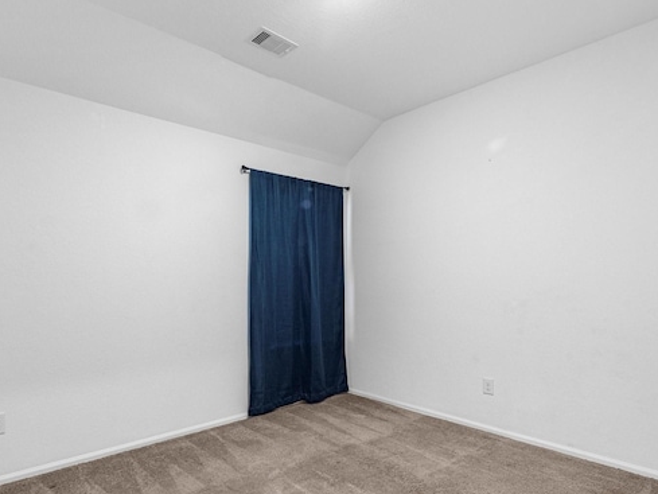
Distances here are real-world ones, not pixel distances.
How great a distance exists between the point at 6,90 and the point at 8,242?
0.88 meters

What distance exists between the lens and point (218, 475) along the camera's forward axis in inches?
87.8

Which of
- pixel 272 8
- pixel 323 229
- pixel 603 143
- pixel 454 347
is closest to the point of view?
pixel 272 8

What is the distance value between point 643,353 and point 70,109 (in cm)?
379

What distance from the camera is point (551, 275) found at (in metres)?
2.85

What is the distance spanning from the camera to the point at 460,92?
11.2ft

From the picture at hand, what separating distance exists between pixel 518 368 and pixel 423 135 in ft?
6.65

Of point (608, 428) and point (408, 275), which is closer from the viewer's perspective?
point (608, 428)

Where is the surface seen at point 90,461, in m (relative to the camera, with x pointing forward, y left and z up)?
(2.36, 1.53, -1.38)

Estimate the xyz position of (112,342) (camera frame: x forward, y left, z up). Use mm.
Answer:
(2545, 1463, -645)

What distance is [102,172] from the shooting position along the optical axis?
2.60 meters

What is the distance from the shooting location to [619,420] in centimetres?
252

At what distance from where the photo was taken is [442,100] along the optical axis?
3.53 m

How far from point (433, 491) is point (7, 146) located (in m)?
3.10

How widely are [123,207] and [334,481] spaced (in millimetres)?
2218

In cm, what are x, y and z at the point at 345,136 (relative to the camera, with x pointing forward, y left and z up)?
(390, -14, 103)

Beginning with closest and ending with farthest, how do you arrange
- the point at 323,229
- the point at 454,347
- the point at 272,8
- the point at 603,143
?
the point at 272,8, the point at 603,143, the point at 454,347, the point at 323,229

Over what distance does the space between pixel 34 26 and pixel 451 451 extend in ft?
11.6

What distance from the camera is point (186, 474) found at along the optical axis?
2.23 m

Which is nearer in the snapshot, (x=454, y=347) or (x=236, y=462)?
(x=236, y=462)

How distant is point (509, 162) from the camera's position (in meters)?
3.11

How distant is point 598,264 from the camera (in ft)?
8.75

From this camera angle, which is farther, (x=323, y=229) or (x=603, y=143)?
(x=323, y=229)
